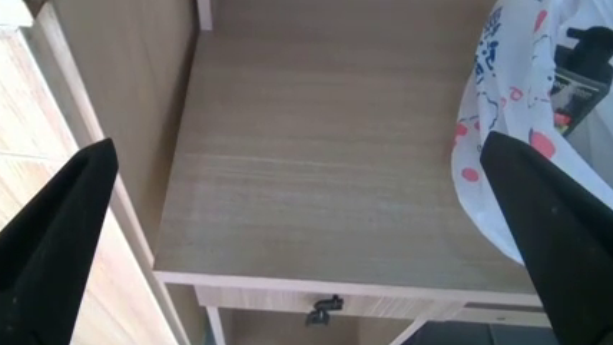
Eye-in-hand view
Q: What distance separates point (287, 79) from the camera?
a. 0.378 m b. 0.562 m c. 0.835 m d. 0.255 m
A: b. 0.562 m
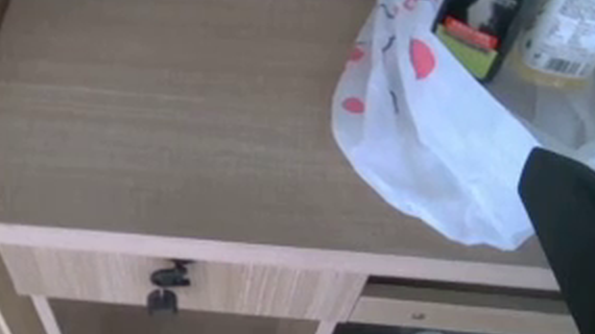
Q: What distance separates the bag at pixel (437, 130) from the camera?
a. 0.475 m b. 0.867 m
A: a. 0.475 m
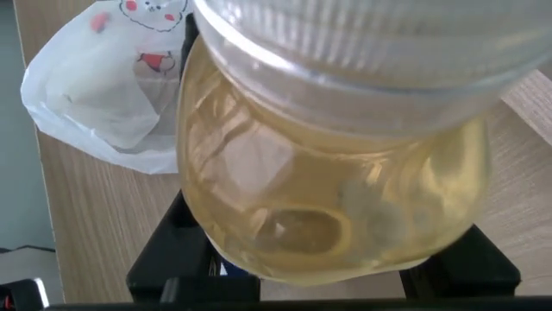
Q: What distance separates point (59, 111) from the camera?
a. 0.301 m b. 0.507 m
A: a. 0.301 m
